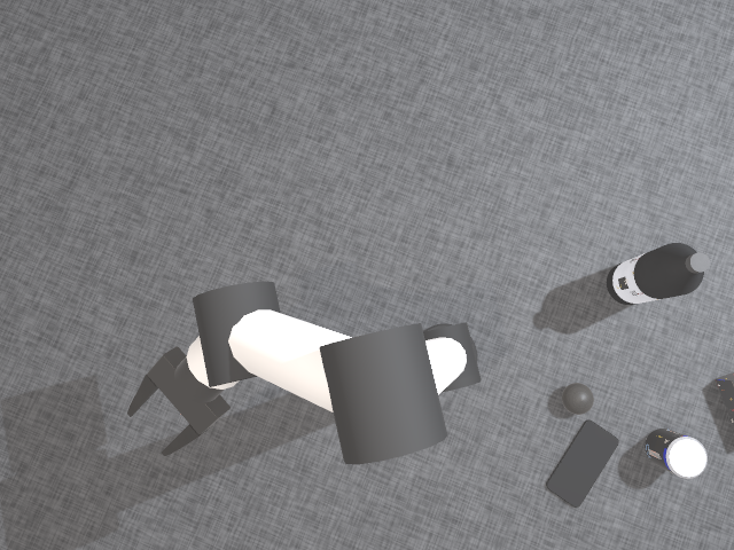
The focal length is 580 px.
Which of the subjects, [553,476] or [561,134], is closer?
[553,476]

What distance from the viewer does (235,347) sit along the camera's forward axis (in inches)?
25.93

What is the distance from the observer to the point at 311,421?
46.35 inches

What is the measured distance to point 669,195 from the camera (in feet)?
3.808

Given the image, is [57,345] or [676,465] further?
[57,345]

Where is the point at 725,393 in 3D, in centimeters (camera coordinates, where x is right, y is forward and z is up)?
(70.4, 108.5, -23.3)

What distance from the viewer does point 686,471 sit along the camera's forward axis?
993 millimetres

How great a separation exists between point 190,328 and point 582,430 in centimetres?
81.8

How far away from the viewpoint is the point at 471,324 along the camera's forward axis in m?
1.169

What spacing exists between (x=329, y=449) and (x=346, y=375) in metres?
0.714

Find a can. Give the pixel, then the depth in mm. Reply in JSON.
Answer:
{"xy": [676, 453], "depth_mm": 998}

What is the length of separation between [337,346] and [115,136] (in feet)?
3.280

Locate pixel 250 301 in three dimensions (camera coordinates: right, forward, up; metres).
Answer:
(-0.133, 0.680, -0.031)

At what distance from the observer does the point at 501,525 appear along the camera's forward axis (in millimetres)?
1117

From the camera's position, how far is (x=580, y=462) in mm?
1108

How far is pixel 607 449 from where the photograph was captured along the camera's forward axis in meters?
1.106

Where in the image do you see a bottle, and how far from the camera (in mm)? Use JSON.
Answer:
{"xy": [657, 274], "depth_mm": 910}

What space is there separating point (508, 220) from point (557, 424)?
42.6 cm

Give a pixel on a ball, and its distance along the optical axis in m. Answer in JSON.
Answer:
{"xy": [577, 398], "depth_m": 1.074}
